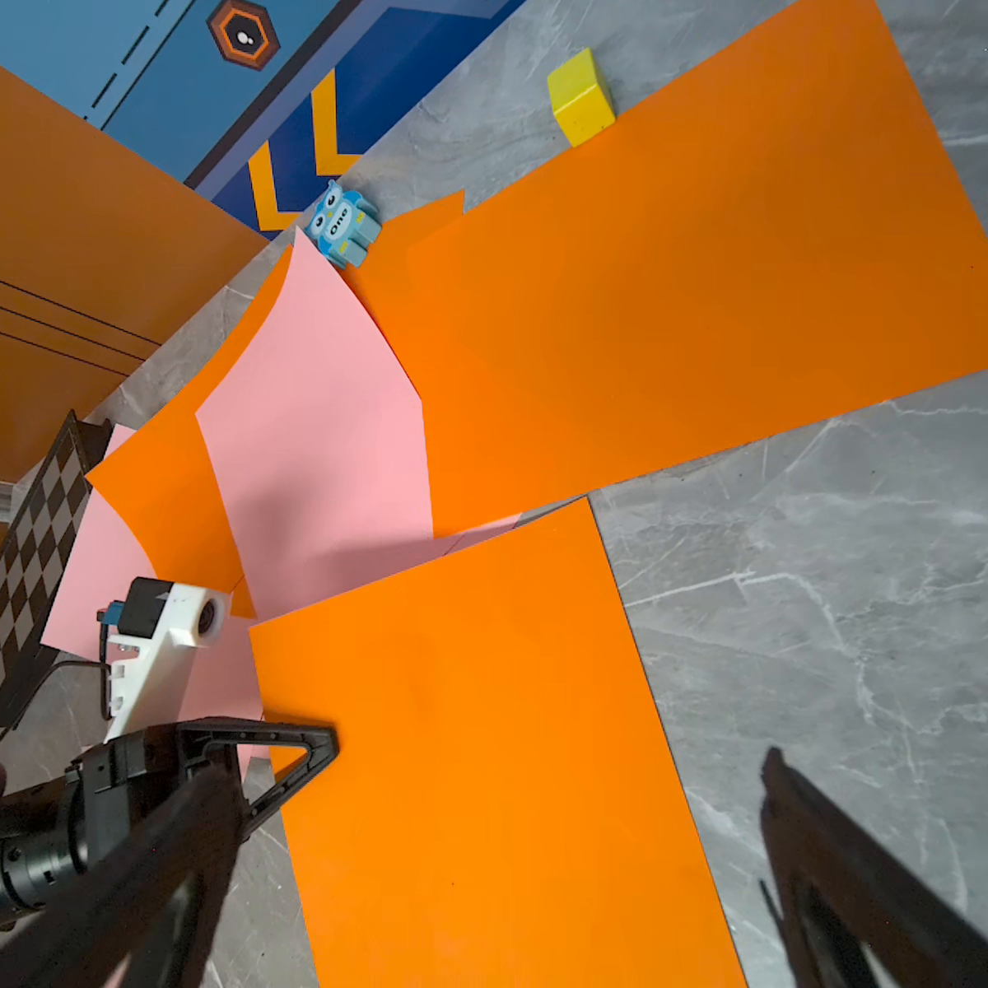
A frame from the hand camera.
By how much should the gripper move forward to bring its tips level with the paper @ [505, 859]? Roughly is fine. 11 cm or so.
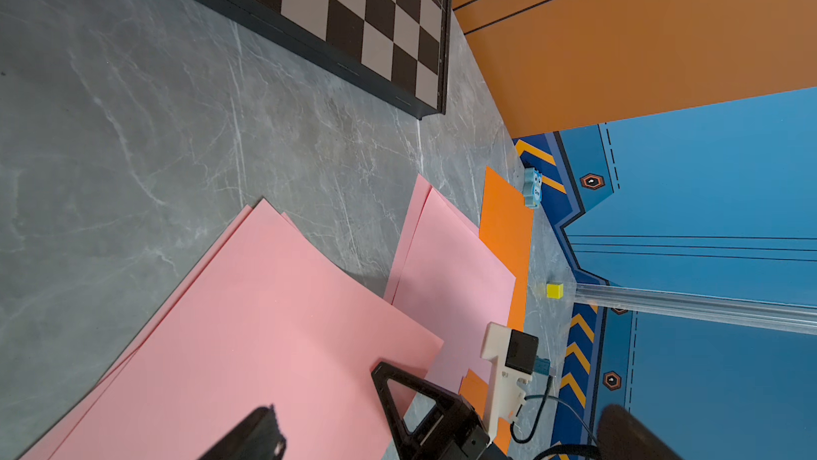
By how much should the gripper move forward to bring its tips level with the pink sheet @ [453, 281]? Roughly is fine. 33 cm or so.
